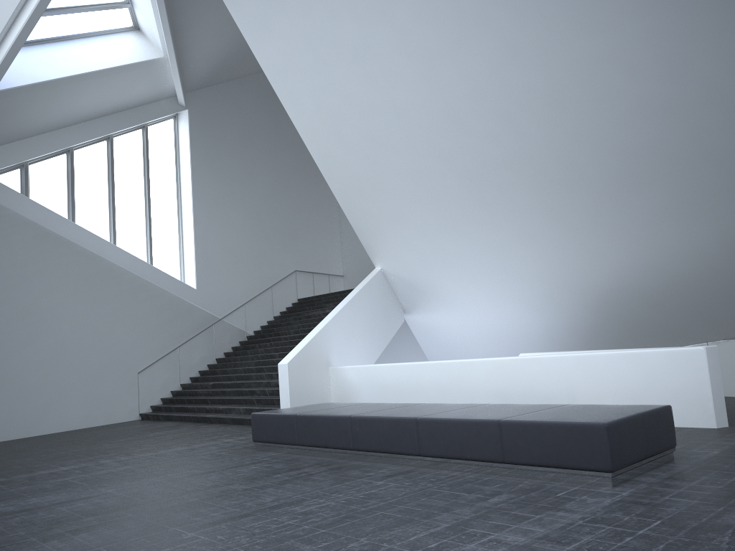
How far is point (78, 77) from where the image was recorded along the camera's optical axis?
15.2 meters

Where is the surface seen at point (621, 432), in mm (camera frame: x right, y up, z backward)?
(2349, -1448, -5876)

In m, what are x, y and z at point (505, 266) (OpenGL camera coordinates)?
(3.14, 0.20, -14.44)

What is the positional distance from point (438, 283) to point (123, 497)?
37.0ft

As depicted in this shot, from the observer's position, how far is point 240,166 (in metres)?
22.4

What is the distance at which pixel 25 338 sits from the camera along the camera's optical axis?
14987 millimetres

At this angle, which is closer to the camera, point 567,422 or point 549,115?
point 567,422

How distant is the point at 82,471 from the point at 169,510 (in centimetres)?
364

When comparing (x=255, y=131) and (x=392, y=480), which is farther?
(x=255, y=131)

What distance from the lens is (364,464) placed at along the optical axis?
25.6 feet

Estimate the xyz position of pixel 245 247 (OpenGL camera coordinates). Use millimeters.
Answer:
(-4229, 985, -22125)

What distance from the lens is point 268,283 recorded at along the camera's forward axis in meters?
23.0

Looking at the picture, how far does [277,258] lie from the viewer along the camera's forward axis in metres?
23.6

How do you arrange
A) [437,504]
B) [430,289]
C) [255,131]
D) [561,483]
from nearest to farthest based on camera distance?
[437,504] → [561,483] → [430,289] → [255,131]

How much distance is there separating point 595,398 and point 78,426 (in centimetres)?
1247

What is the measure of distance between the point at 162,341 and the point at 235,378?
8.99ft

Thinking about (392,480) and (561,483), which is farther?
(392,480)

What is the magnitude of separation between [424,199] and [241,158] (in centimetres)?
1048

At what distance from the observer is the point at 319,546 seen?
4601 mm

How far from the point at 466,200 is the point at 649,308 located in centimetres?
424

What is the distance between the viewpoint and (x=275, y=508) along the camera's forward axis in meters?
5.87

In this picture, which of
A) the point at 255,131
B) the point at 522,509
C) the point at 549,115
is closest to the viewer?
the point at 522,509

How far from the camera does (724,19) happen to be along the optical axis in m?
7.48
